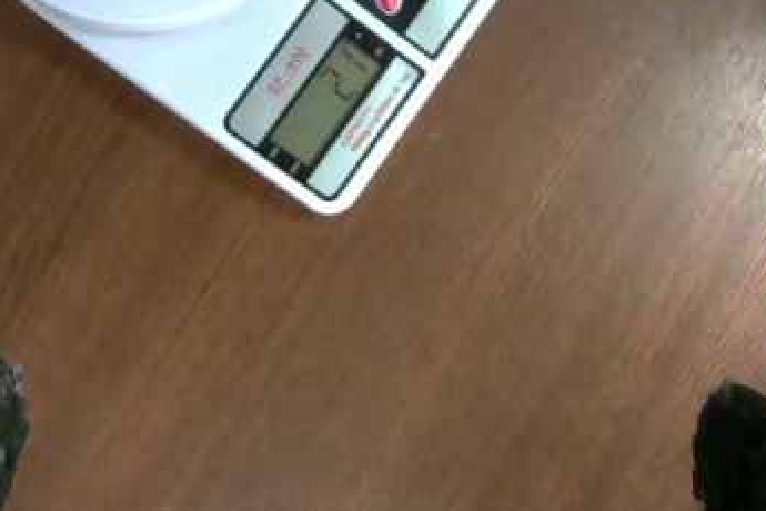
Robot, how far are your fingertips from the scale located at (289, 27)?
Around 0.219 meters to the scale located at (289, 27).

